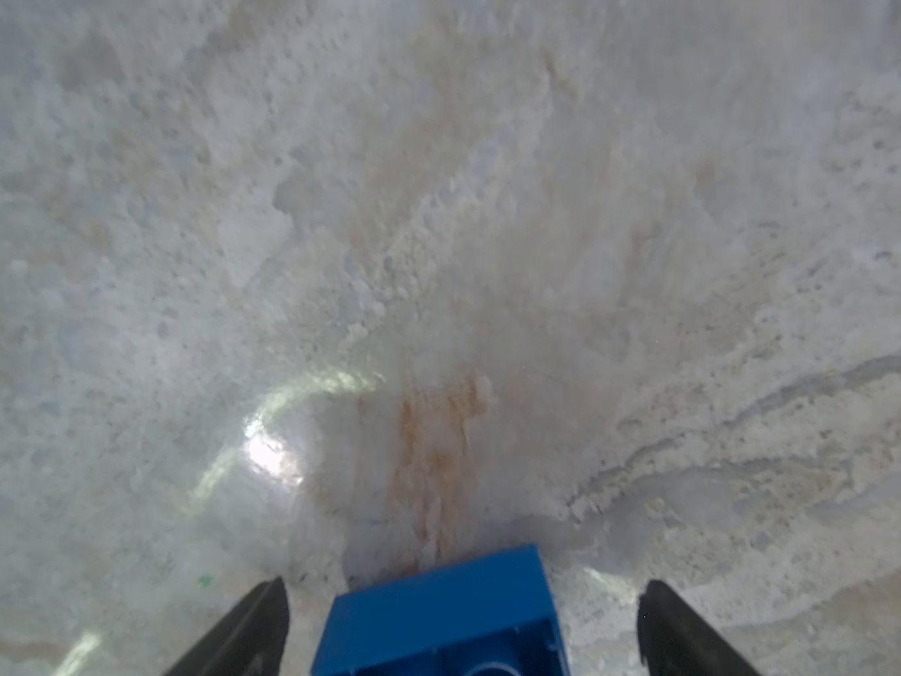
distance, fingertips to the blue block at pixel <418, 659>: 12 mm
